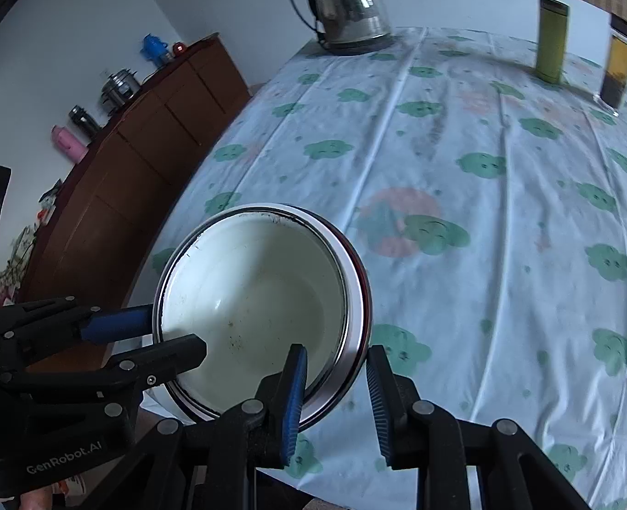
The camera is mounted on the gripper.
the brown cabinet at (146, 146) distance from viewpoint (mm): 1607
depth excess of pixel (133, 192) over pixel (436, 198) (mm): 1332
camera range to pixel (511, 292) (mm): 208
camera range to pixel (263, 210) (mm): 150
